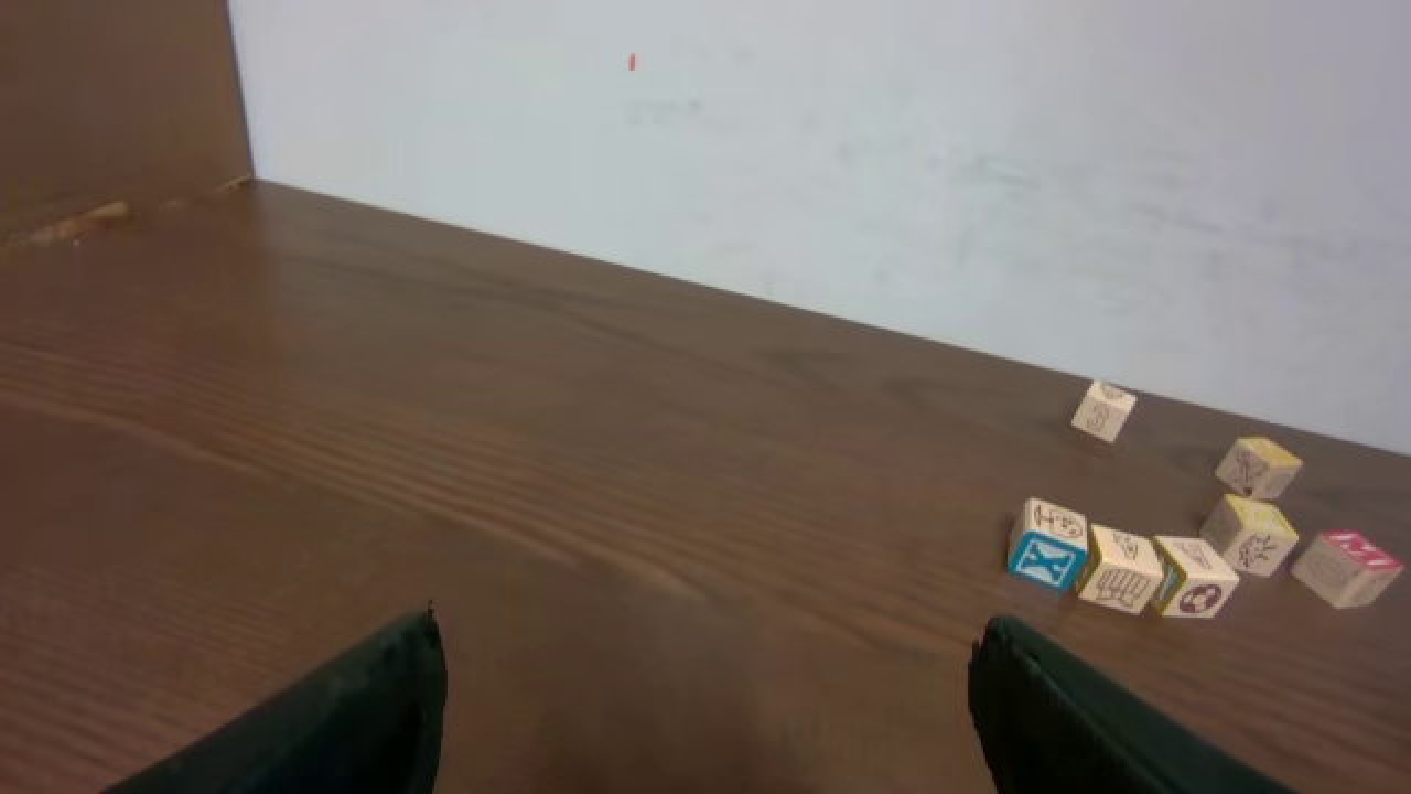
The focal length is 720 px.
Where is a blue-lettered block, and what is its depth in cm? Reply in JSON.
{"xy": [1046, 539], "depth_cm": 35.8}
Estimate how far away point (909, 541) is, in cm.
38.3
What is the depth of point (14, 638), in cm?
25.7
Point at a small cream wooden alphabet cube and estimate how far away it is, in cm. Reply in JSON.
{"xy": [1257, 470], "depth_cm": 46.7}
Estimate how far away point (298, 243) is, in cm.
57.1
